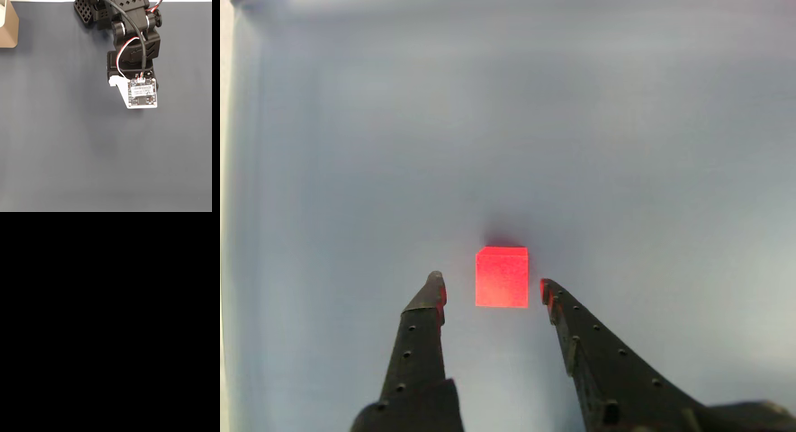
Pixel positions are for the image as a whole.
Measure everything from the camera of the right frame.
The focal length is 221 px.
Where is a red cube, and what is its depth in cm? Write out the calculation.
Location: (502, 278)
Edges: (475, 277), (527, 277)
Apparent span = 527 - 475 = 52 px
Physical span: about 3.1 cm
Depth = focal length * physical span / apparent span = 221 * 3.1 / 52 = 13.2 cm
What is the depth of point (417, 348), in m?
0.076
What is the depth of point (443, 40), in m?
0.170
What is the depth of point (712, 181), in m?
0.168
